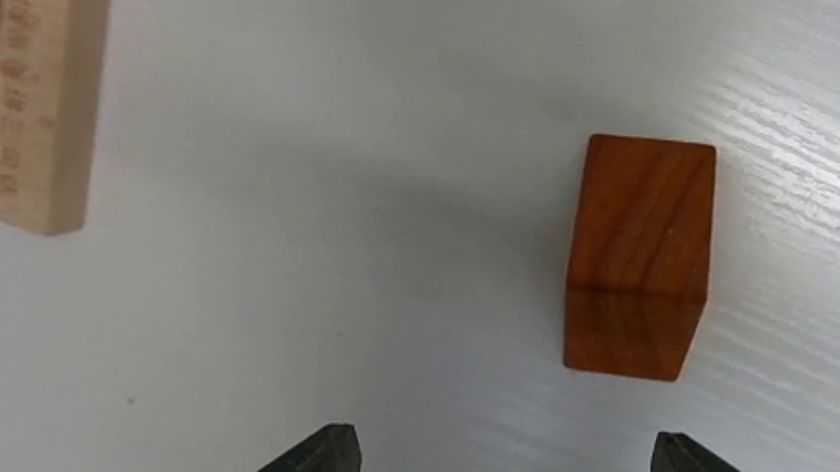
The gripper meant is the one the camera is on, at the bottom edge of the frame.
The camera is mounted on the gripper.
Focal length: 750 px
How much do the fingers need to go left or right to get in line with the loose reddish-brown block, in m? Right by 0.030 meters.
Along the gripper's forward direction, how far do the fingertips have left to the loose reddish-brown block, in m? Approx. 0.035 meters.
